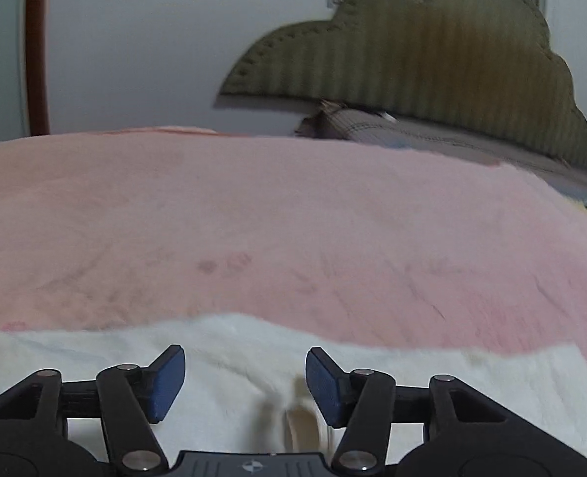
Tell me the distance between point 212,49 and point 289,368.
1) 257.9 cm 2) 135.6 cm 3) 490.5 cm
2
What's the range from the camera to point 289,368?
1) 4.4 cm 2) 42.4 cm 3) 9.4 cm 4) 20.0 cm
4
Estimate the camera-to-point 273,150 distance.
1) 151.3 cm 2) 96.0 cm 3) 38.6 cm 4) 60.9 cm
4
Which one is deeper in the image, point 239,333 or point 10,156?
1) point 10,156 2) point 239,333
1
